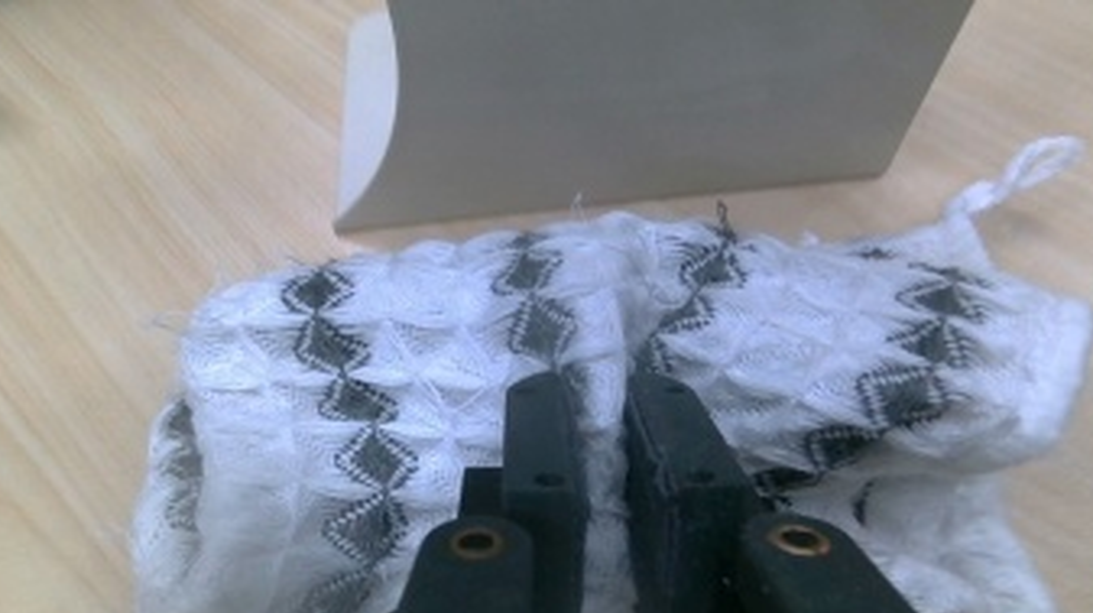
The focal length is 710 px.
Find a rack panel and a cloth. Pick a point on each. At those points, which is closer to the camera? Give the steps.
Rack panel: at (656, 98), depth ≈ 14.9 cm
Cloth: at (368, 403), depth ≈ 10.2 cm
Depths: 10.2 < 14.9
Closer: cloth
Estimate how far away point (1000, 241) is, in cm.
16.4
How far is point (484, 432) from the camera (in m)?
0.10
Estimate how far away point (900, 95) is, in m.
0.15
